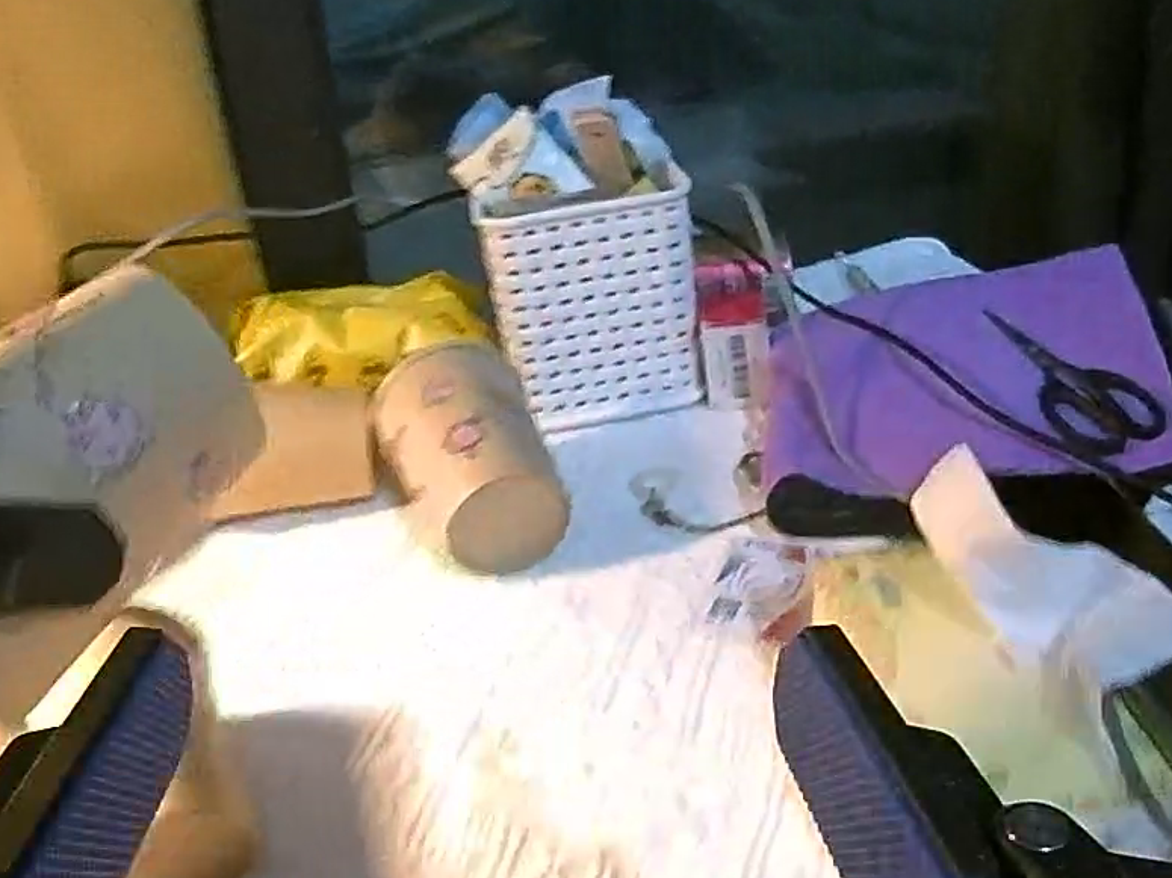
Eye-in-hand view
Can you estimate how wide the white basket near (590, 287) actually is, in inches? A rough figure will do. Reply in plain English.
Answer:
The true width of the white basket near (590, 287) is 4 in.
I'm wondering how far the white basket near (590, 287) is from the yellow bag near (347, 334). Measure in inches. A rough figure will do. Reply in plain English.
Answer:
Measured point to point, the yellow bag near (347, 334) and the white basket near (590, 287) are 5 in apart.
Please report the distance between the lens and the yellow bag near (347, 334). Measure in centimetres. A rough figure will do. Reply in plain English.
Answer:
The depth of the yellow bag near (347, 334) is 46 cm.
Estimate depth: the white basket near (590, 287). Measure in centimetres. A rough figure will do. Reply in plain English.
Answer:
Measured from the camera, the white basket near (590, 287) is 43 cm away.
